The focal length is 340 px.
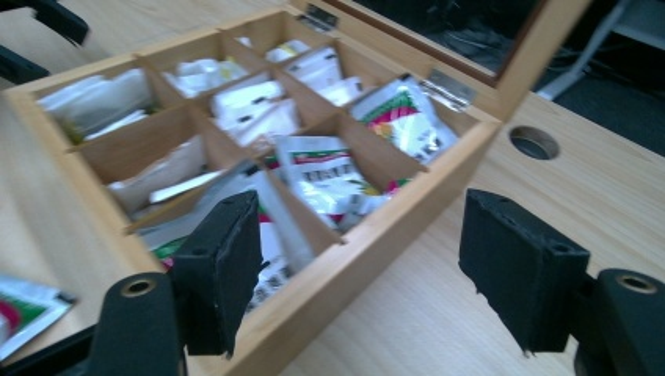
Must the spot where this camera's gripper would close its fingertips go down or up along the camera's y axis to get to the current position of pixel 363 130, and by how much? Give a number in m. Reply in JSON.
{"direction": "up", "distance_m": 0.045}

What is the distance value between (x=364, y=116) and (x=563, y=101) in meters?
1.734

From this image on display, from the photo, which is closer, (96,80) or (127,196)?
(127,196)

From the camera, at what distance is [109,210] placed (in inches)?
6.37

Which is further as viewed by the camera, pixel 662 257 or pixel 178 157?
pixel 662 257

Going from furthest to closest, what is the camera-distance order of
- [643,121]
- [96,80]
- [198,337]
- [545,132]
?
[643,121]
[545,132]
[96,80]
[198,337]

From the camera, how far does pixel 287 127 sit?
0.245 m

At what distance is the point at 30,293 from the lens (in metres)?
0.199

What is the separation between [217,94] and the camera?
229mm

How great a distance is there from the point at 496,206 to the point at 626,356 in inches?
1.66

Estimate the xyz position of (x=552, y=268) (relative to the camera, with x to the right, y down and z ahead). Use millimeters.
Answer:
(43, 16, 66)

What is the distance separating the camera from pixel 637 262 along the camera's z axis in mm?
255

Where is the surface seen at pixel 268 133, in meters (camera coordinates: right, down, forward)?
(-0.042, -0.038, 0.233)

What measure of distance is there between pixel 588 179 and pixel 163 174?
35.4 centimetres

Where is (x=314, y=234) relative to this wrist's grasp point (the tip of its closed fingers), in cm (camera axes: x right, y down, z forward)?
(-1.8, 1.5, 6.2)

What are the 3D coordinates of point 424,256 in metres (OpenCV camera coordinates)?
(0.067, 0.048, 0.244)

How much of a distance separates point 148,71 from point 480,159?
9.66 inches

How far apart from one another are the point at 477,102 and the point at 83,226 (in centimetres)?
29.2

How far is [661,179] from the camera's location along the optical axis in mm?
315

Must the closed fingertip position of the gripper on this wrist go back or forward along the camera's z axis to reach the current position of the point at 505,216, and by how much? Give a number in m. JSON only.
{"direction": "back", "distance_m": 0.031}

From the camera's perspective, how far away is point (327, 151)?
0.717 ft

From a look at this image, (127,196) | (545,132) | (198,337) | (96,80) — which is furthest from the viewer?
(545,132)

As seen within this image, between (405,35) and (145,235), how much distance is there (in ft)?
0.755

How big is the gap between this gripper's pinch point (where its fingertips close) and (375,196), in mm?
86

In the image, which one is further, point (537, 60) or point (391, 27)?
point (391, 27)

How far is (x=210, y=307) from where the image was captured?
0.068 metres

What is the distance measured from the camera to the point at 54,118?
0.211m
